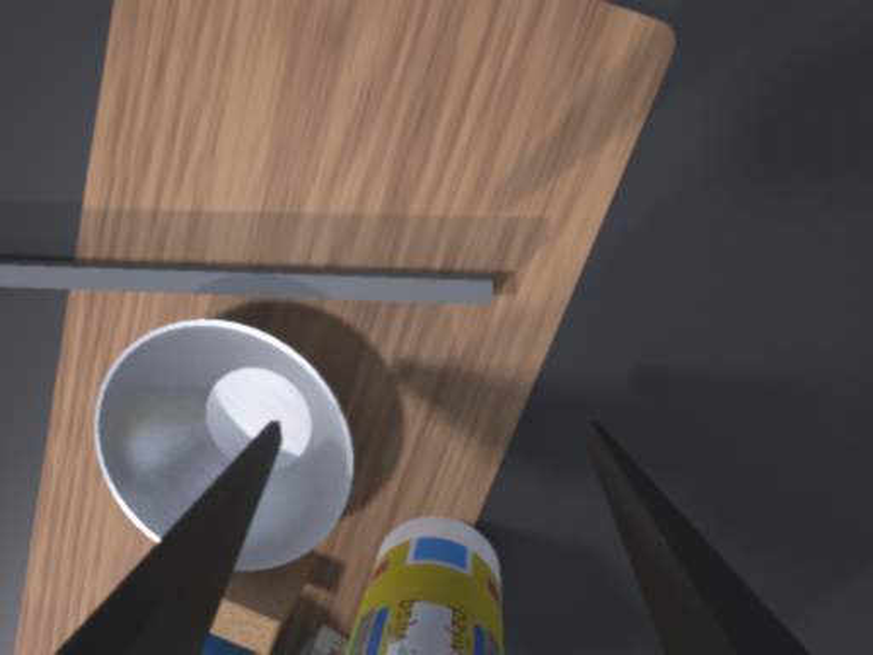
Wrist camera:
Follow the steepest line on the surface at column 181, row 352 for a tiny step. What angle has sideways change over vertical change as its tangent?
42 deg

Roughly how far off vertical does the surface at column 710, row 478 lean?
90 deg

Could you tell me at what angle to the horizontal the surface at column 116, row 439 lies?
63 deg

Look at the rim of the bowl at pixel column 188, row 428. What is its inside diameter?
4 in

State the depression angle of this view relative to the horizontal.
76 deg

